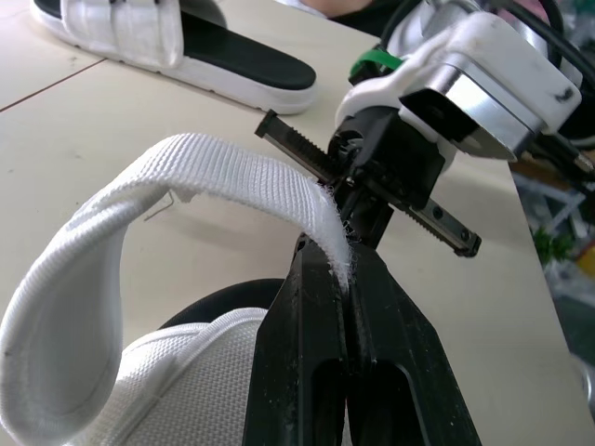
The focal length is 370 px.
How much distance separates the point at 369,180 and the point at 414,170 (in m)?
0.021

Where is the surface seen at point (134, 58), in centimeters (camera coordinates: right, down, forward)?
(-13.9, -13.9, 30.6)

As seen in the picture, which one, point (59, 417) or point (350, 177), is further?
point (350, 177)

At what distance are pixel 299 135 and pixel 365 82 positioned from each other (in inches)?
1.70

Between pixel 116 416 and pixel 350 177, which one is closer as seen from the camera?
pixel 116 416

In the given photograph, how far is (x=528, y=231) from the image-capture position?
0.304m

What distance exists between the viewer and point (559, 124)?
117mm

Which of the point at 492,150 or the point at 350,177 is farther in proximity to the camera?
the point at 350,177

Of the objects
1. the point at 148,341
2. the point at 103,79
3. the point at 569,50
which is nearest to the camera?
the point at 148,341

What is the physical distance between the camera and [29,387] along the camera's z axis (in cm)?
6.7

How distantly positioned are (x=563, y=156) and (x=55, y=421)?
0.168m

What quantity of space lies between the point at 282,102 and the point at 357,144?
16.2 centimetres

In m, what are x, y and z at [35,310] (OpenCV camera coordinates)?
(-0.045, 0.015, 0.062)

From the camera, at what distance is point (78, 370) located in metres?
0.079

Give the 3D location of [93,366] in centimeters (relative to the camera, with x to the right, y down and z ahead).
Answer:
(-4.8, 3.4, 8.5)

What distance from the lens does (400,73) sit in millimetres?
159

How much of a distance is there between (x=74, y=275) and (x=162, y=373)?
4.5 cm

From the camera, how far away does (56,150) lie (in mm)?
235

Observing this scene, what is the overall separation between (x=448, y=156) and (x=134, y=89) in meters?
0.254

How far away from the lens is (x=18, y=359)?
64mm

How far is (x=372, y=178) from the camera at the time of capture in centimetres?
15.9

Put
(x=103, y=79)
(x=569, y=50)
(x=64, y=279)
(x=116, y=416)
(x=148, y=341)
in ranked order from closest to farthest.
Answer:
(x=64, y=279) → (x=116, y=416) → (x=148, y=341) → (x=569, y=50) → (x=103, y=79)

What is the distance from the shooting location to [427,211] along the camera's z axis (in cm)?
17.1
